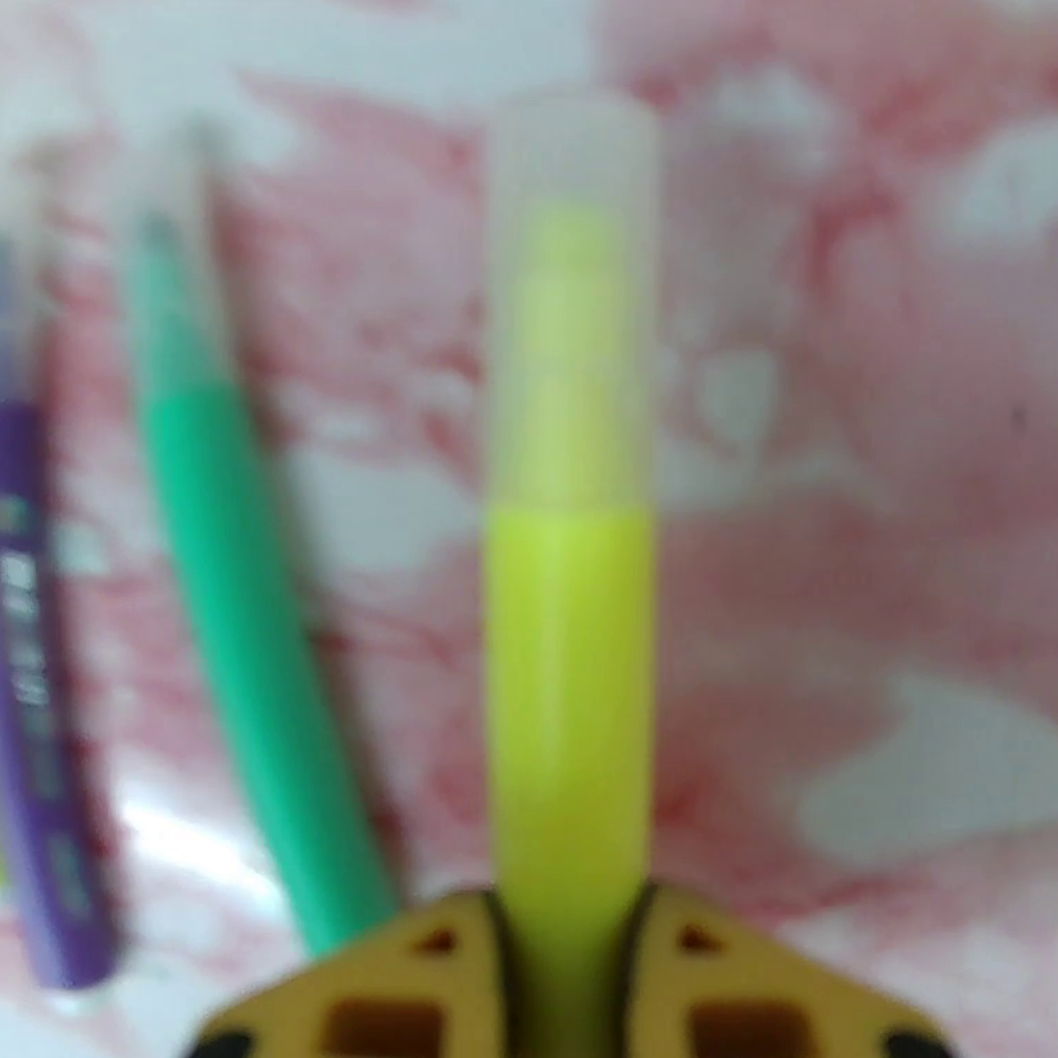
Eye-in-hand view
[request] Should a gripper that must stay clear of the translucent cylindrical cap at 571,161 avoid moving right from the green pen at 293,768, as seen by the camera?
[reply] Yes
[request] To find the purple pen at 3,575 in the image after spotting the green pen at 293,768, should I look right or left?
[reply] Left
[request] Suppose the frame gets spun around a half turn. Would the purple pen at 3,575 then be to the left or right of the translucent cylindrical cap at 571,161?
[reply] Right
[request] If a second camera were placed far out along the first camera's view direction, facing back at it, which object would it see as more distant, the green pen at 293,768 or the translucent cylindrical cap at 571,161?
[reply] The translucent cylindrical cap
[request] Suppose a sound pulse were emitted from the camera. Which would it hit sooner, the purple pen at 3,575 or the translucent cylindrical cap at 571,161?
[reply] The translucent cylindrical cap
